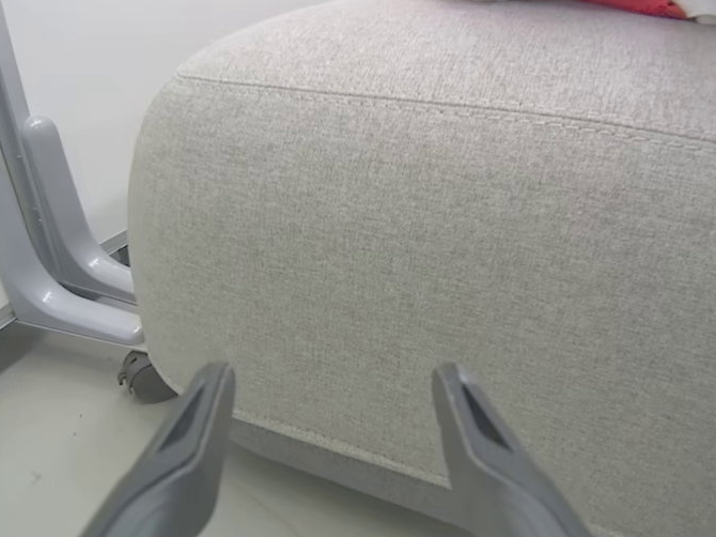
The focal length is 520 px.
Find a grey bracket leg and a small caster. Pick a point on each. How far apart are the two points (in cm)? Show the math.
Grey bracket leg: pixel (47, 306), depth ≈ 54.1 cm
Small caster: pixel (138, 378), depth ≈ 52.9 cm
Offset in the image plane ≈ 12.5 cm
Depth offset = 54.1 - 52.9 = 1.2 cm
Total distance = √(offset in the image plane² + depth offset²) = √(12.5² + 1.2²) = 12.6 cm
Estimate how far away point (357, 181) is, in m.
0.251
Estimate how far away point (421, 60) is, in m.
0.255
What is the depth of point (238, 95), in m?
0.274
